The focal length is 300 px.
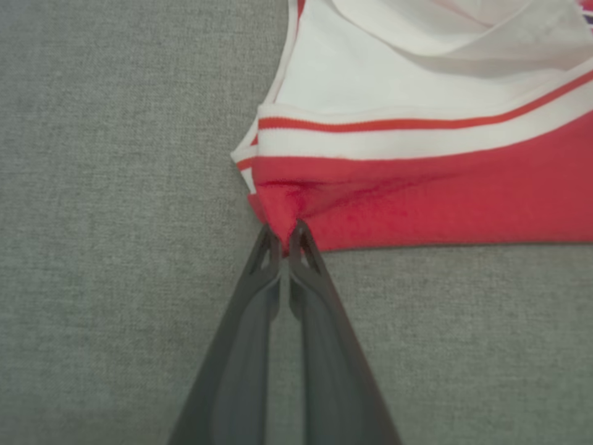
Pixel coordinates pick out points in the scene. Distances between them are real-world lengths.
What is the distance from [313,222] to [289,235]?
0.056 feet

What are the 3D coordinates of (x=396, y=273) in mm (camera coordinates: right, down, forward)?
(37, 19, 115)

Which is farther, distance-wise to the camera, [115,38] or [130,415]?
[115,38]

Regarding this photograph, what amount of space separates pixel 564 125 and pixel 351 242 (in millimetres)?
102

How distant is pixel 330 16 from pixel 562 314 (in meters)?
0.155

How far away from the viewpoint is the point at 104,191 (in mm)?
110

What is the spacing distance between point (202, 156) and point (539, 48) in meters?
0.144

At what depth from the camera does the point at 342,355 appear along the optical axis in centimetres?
6.2

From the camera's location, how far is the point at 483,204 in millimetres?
121

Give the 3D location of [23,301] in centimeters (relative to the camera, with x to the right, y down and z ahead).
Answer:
(-9.9, 2.9, 10.0)

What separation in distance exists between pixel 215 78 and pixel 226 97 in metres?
0.011

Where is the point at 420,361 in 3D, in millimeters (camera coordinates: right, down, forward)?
(45, 50, 113)

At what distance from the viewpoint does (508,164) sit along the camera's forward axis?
0.123m

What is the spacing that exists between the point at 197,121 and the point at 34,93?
0.073 meters

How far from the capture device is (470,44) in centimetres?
12.3

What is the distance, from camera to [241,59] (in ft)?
0.421

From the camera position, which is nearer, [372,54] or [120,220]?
[120,220]

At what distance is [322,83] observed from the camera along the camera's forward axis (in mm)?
124

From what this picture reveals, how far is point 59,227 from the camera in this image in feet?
0.347

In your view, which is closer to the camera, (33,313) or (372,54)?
(33,313)

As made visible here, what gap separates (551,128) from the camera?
0.125m
